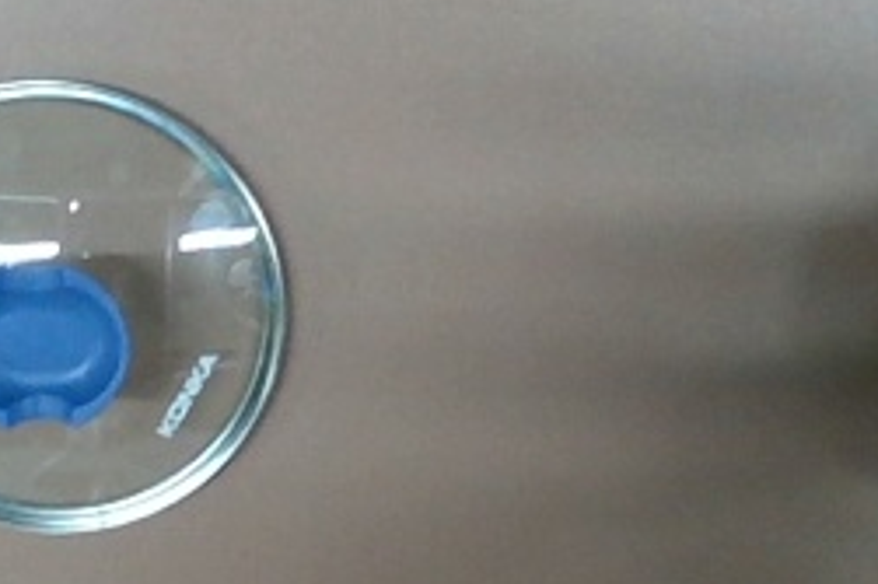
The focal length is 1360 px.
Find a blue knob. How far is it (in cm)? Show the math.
Pixel: (33, 340)
Endpoints: (36, 267), (36, 417)
Apparent size = 417 - 267 = 150 px
Real size ~ 5.2 cm
Distance = focal length * real size / apparent size = 1360 * 5.2 / 150 = 47.1 cm
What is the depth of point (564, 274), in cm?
51.4
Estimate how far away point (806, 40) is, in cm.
49.7
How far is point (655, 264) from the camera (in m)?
0.516
